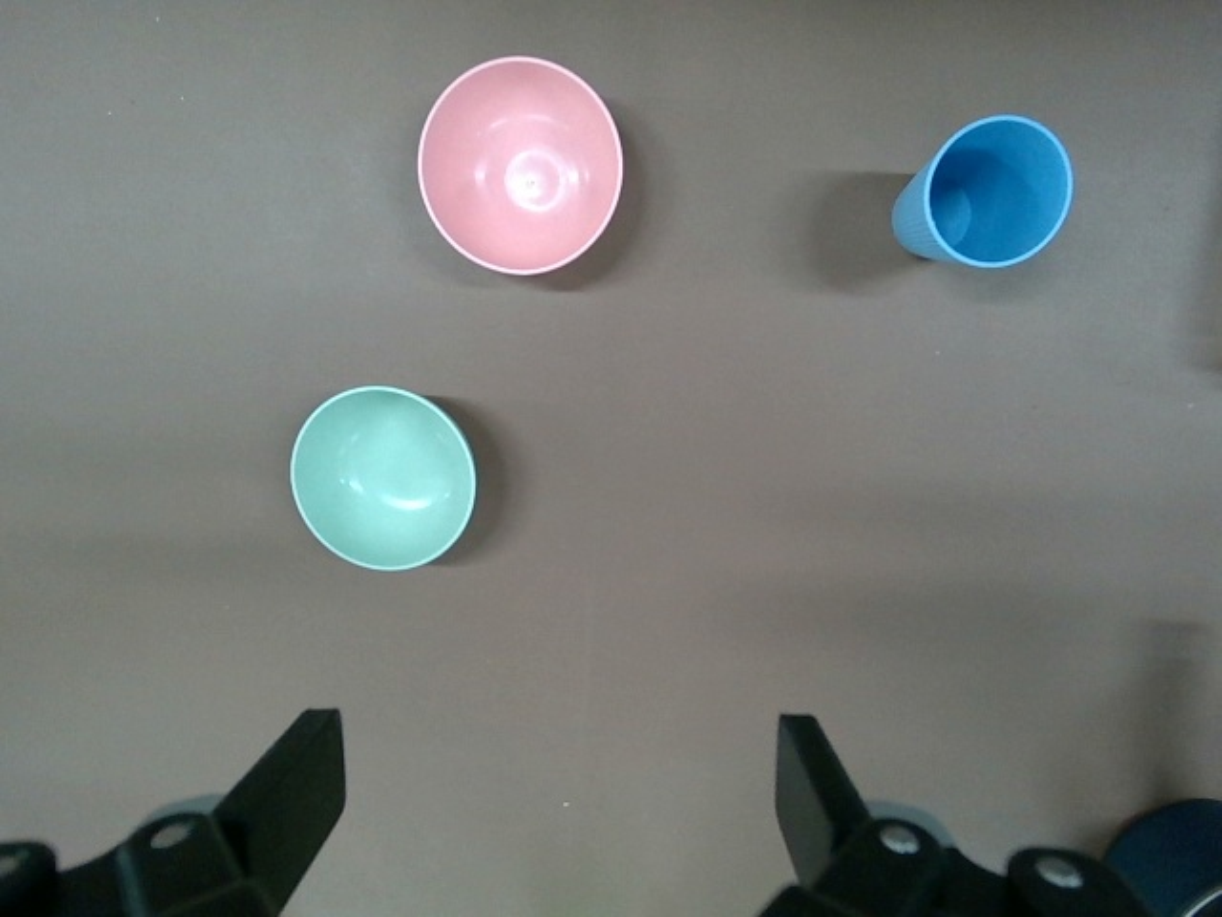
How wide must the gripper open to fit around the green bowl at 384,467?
13.1 cm

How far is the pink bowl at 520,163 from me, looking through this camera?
52.0 cm

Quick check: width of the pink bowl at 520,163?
13.5 cm

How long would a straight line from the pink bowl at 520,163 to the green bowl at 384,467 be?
24.9 cm

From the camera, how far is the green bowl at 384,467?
57.7 cm

